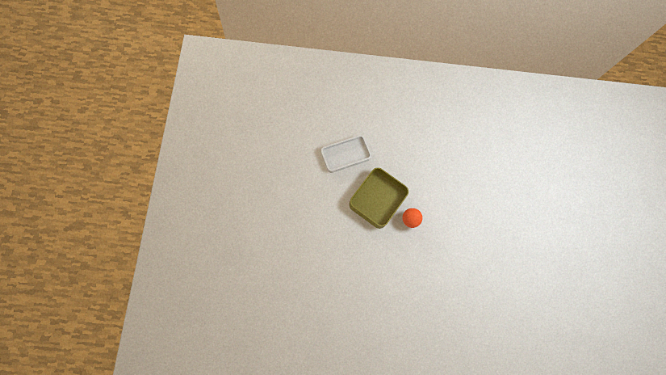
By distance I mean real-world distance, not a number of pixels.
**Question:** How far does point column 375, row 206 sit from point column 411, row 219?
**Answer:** 8 cm

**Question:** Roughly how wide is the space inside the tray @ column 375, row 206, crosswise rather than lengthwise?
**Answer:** 8 cm

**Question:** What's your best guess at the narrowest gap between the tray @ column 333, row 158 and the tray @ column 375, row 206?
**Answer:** 3 cm

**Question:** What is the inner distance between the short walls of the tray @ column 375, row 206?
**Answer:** 10 cm

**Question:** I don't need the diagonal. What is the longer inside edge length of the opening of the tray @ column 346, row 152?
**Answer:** 9 cm

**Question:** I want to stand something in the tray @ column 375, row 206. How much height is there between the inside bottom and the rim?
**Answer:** 2 cm

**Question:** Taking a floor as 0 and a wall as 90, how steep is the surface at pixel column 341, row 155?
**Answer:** 0°

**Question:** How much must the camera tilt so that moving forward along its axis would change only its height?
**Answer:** 17°

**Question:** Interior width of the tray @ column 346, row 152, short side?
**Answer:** 5 cm

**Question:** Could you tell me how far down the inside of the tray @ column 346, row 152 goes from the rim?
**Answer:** 1 cm

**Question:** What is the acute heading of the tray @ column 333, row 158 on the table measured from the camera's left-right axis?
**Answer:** 20°

